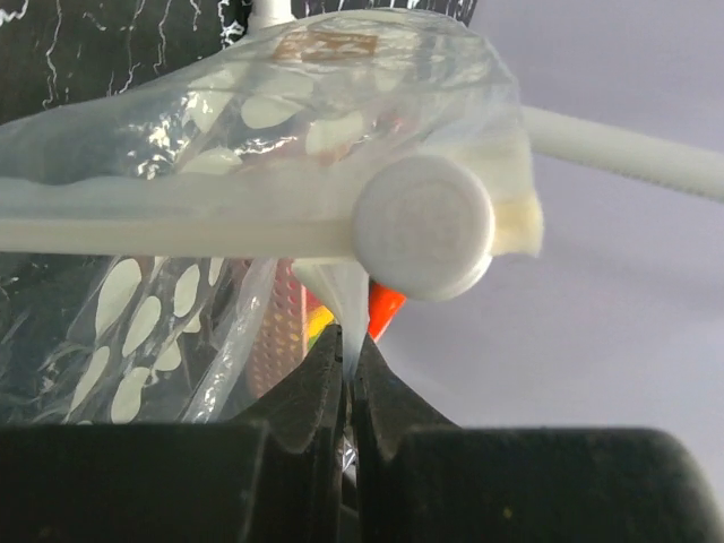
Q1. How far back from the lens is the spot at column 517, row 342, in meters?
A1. about 0.823 m

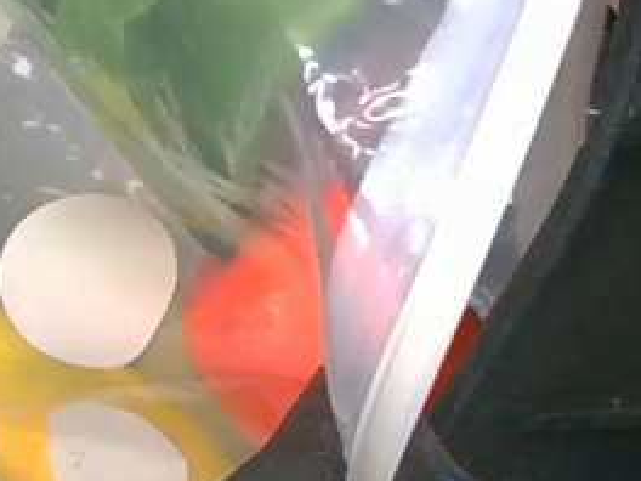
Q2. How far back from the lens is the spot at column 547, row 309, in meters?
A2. about 0.137 m

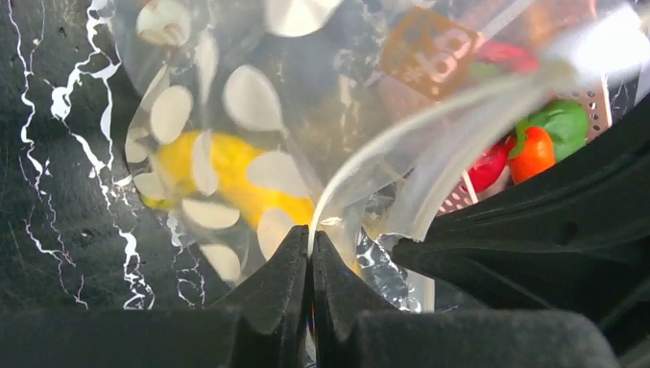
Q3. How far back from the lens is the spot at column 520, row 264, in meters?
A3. about 0.156 m

